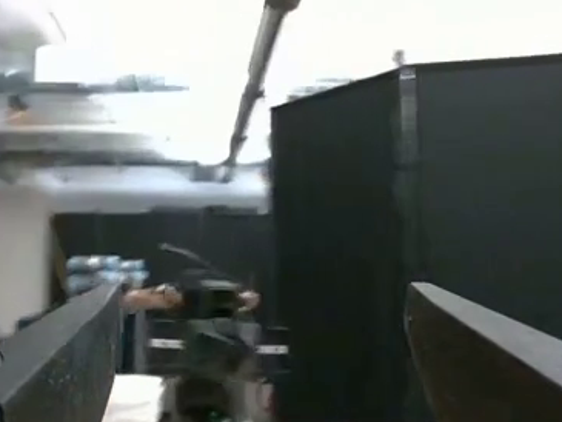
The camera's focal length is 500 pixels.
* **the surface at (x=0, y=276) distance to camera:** 4.18m
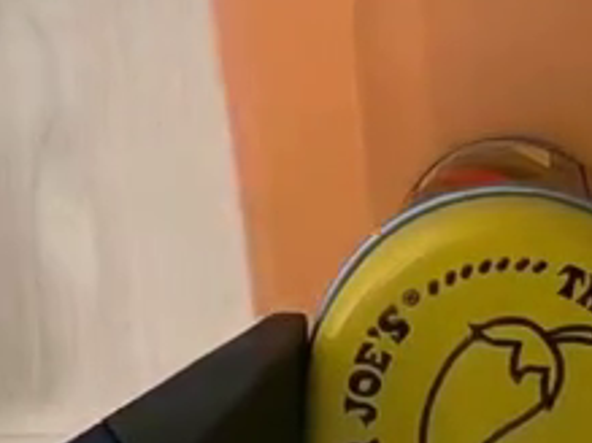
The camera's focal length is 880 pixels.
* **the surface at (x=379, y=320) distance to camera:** 0.10m
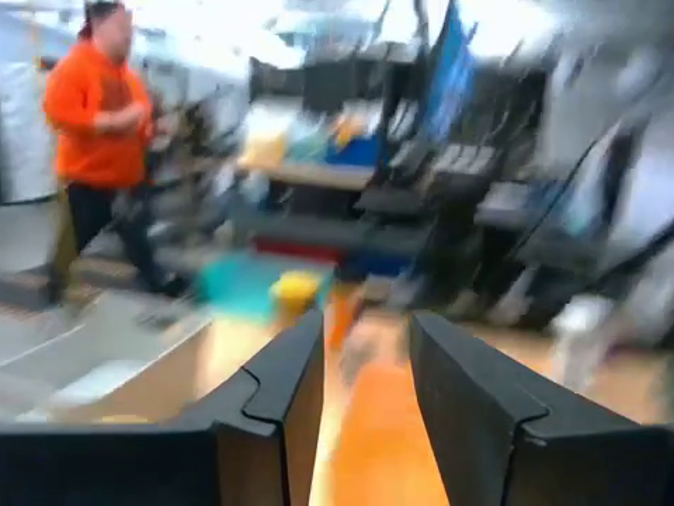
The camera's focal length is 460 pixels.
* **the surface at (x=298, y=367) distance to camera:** 0.08m
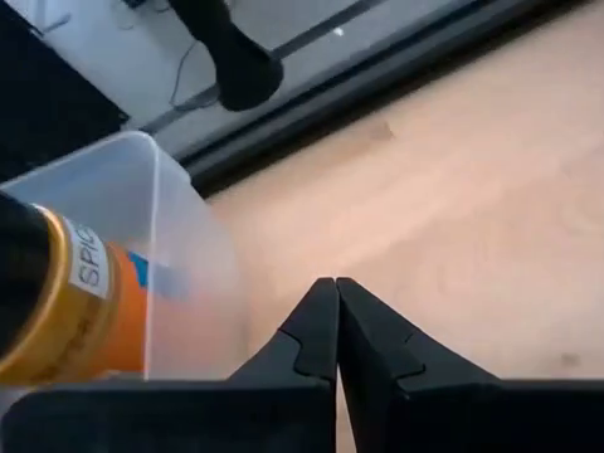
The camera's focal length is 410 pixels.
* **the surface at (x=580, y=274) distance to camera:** 0.13m
